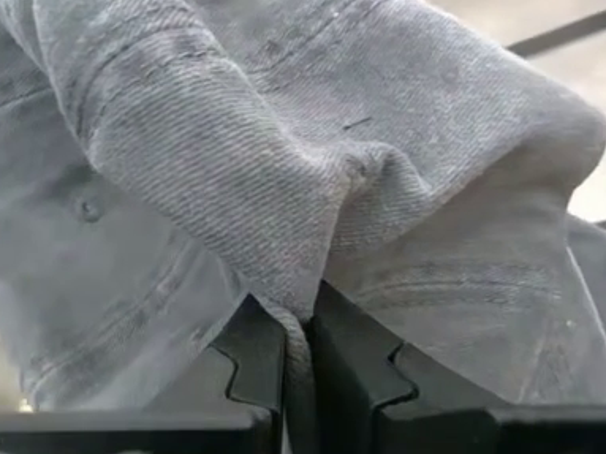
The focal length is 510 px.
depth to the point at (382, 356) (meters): 0.073
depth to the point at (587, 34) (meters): 1.511
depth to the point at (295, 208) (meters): 0.089
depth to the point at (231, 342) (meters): 0.075
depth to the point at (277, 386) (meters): 0.064
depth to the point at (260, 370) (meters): 0.067
